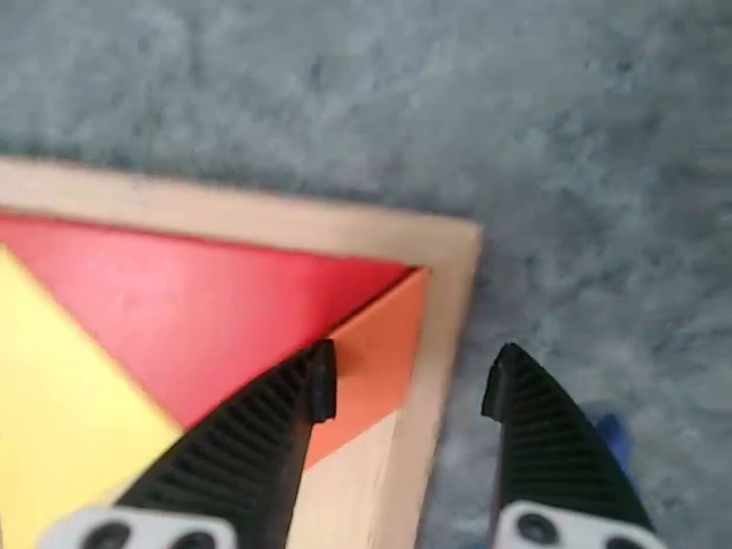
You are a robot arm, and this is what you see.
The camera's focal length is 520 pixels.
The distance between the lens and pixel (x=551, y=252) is 0.118 meters.
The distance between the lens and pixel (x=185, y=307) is 0.131 meters.
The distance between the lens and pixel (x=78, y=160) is 0.122 meters.
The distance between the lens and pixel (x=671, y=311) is 0.121 meters.
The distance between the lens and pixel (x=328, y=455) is 0.140 meters.
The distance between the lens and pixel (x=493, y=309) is 0.124 meters.
